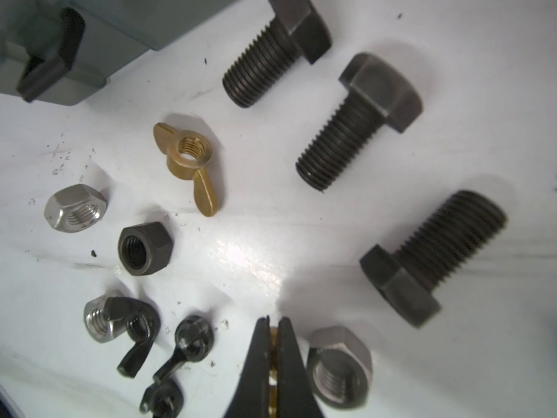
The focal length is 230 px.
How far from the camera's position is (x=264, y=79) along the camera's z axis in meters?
0.086

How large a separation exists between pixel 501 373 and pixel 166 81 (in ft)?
0.576

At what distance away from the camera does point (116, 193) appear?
132mm

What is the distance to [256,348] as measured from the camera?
0.252ft

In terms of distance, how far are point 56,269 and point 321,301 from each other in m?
0.181

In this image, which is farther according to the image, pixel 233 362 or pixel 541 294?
pixel 233 362

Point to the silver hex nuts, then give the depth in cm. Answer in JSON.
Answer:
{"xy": [75, 207], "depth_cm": 11.7}

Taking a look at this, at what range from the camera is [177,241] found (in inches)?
4.84

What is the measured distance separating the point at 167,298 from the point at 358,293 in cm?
10.1

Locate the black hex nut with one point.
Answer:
(143, 248)

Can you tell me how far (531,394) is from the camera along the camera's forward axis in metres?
0.084

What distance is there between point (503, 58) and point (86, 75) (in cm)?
16.9

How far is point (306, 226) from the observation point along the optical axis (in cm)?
10.0

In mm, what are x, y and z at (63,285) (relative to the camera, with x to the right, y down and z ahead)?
(-148, 49, 158)

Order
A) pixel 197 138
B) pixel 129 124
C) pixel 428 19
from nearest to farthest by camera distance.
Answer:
1. pixel 428 19
2. pixel 197 138
3. pixel 129 124

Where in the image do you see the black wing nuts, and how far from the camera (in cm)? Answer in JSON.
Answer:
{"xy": [188, 343], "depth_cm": 11.4}

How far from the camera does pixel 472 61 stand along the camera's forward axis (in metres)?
0.076

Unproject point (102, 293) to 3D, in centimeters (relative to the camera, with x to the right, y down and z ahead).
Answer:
(-11.2, 5.0, 14.7)

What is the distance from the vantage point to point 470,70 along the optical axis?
0.076 meters

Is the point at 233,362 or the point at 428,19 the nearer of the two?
the point at 428,19

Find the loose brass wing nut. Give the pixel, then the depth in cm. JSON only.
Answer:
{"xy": [189, 167], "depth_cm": 9.6}
